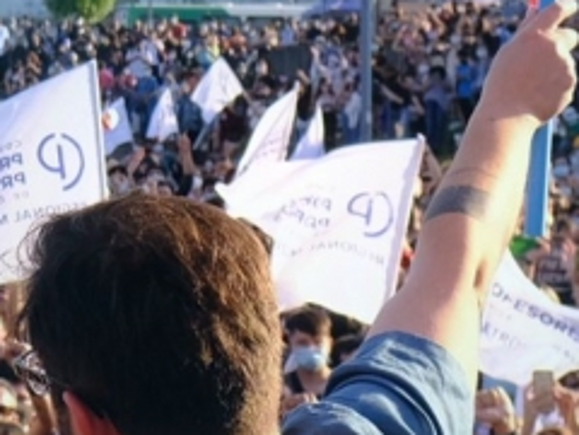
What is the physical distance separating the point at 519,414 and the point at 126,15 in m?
46.9

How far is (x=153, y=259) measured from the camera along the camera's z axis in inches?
68.4

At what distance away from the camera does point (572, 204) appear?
15.8 m

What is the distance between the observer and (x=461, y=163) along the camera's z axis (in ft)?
7.41

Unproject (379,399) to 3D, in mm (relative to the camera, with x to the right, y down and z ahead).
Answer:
(85, 171, 2024)

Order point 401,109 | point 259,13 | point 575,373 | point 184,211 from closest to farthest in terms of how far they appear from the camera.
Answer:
point 184,211 < point 575,373 < point 401,109 < point 259,13

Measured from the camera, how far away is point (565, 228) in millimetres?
13447

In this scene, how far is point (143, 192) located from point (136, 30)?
31372mm

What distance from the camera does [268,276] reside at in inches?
71.9

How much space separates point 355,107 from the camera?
24107mm

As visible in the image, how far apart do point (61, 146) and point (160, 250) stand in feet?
25.0

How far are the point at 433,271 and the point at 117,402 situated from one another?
52 centimetres

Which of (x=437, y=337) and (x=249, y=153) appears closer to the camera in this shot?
(x=437, y=337)

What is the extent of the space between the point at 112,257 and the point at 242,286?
0.36 ft

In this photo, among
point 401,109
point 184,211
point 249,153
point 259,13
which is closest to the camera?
point 184,211

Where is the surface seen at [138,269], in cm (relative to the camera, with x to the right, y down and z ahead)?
(-12, 4, 173)

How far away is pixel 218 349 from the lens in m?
1.73

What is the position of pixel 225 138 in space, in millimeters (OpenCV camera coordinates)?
(-722, -885, 24402)

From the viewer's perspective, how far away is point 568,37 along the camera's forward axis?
2.33 meters

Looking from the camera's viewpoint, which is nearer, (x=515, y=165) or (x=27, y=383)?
(x=27, y=383)

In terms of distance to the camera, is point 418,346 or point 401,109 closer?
point 418,346

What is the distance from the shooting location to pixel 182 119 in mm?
25517

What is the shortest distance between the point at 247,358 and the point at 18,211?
24.6ft
